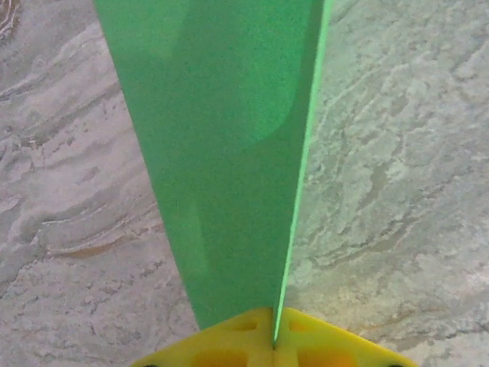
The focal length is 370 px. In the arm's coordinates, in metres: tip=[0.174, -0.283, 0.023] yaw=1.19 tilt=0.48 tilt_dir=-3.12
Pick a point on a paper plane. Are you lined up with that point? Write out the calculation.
Paper plane: pixel (225, 137)
Going straight down, the gripper lands at: (277, 319)
Error right in the image ≈ -0.014 m
Error up in the image ≈ 0.051 m
Image right, in the arm's axes = (cos(yaw), sin(yaw)) = (cos(1.19), sin(1.19)) = (0.372, 0.928)
Image up, in the arm's axes = (-sin(yaw), cos(yaw)) = (-0.928, 0.372)
Move = error right × image right + error up × image up = -0.014 × (0.372, 0.928) + 0.051 × (-0.928, 0.372) = (-0.053, 0.006) m
Target = tip + move = (0.174, -0.283) + (-0.053, 0.006) = (0.121, -0.277) m
Distance to move = √((-0.053)² + 0.006²) = 0.053 m
Lined up (within 0.02 m)? 0.053 ≥ 0.02, so no
